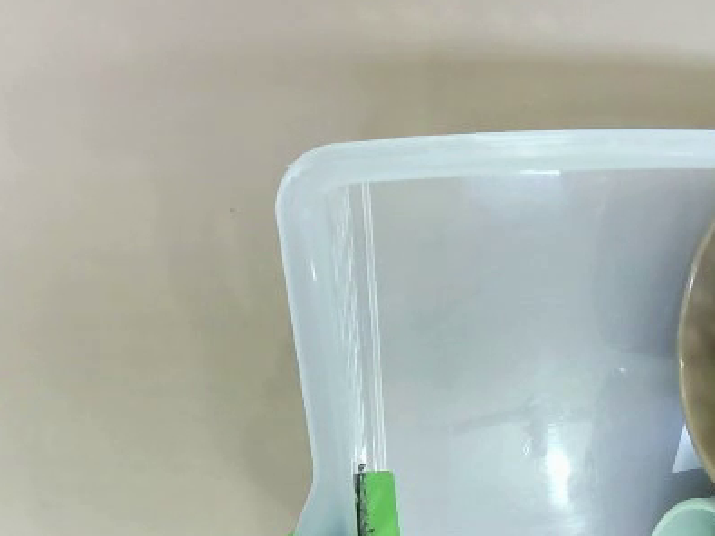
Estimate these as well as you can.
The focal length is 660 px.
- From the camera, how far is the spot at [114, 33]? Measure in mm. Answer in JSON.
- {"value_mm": 181}
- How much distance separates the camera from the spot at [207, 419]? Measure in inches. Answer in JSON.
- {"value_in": 8.7}
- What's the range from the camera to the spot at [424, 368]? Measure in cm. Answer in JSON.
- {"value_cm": 20.9}
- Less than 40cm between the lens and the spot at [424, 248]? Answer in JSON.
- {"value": true}
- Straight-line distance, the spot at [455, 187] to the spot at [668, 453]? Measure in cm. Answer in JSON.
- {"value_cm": 12.8}
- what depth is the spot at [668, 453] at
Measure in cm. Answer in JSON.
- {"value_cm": 21.6}
